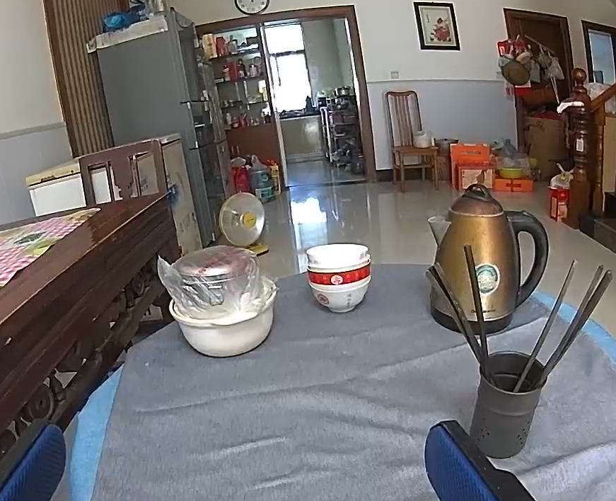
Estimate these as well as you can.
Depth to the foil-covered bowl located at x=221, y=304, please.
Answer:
about 0.7 metres
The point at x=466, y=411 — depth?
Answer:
about 0.5 metres
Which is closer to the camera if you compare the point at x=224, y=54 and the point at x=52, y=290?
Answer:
the point at x=52, y=290
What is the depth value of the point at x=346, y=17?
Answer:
about 4.3 metres
